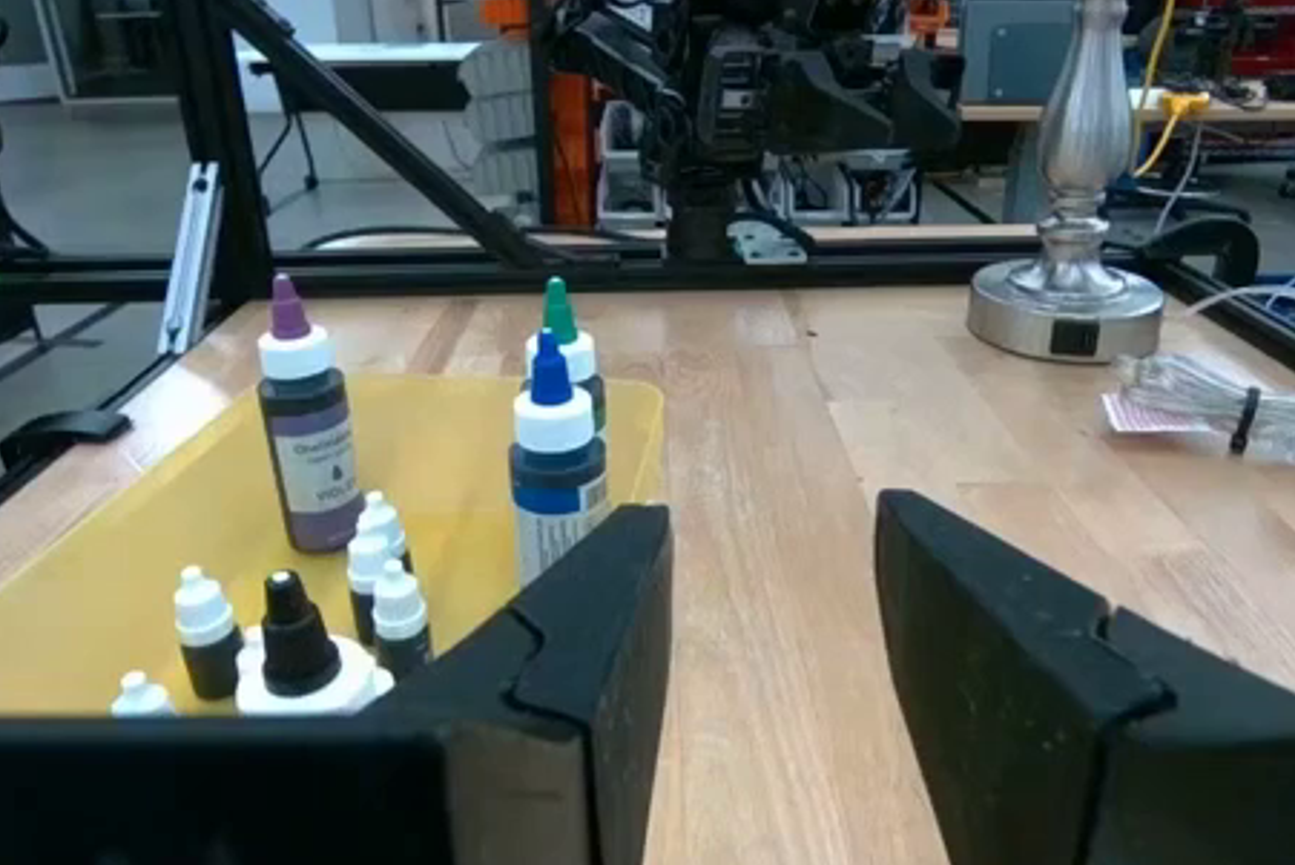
Taking its longest dimension, the purple-capped dark bottle at (305, 435) measures about 11.9 cm.
The purple-capped dark bottle at (305, 435) is approximately 3.3 cm in width.
The estimated depth of the purple-capped dark bottle at (305, 435) from the camera is 37.8 cm.
